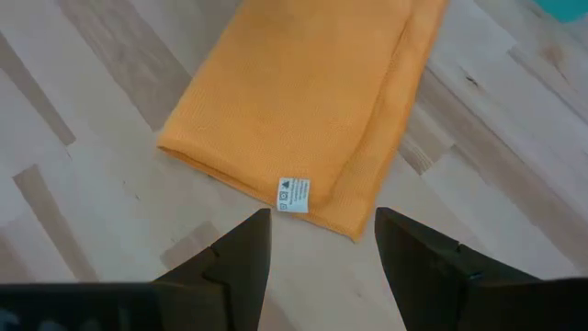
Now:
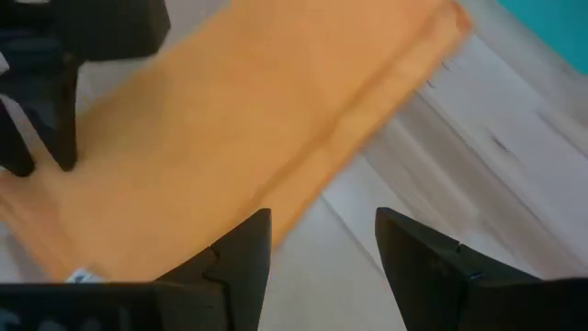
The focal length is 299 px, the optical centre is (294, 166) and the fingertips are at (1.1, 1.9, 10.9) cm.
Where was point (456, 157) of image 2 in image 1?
[433, 95]
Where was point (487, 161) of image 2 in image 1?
[461, 97]
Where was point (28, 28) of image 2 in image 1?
out of view
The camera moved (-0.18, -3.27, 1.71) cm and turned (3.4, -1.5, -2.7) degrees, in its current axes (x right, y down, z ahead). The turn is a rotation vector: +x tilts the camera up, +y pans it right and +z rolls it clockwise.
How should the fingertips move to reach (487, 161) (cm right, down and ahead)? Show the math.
In image 1: (461, 97)
Lens distortion: small
Without the rotation = (461, 97) rotated by (-3.4, 1.5, 2.7) degrees = (472, 123)
Disparity in y = 123 - 161 = -38 px
Pixels from centre = 123 - 166 = -43 px
Depth = (focal length × move down - pixels from centre × move ahead) / disparity = (299 × (-3.27) - (-43) × 1.71) / (-38) = (-977.73 - (-73.53)) / (-38) = -904.2 / (-38) = 23.8 cm
Right of the camera ≈ 15.6 cm
Down from the camera ≈ -0.4 cm
From the fingertips = (right, down, depth) - fingertips = (15.6, -0.4, 23.8) - (1.1, 1.9, 10.9) = (14.5, -2.3, 12.9) cm
If I closed now, would that point be between the fingertips? no
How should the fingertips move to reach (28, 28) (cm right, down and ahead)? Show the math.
In image 1: out of view, so can't triangulate
Estimated depth ≈ 15.2 cm
Right of the camera = (x - centre x) × depth / focal length = (28 - 294) × 15.2 / 299 = -13.5 cm
Down from the camera = (y - centre y) × depth / focal length = (28 - 166) × 15.2 / 299 = -7.0 cm
From the fingertips = (right, down, depth) - fingertips = (-13.5, -7.0, 15.2) - (1.1, 1.9, 10.9) = (-14.6, -8.9, 4.3) cm
If I closed now, would that point be between the fingertips? no
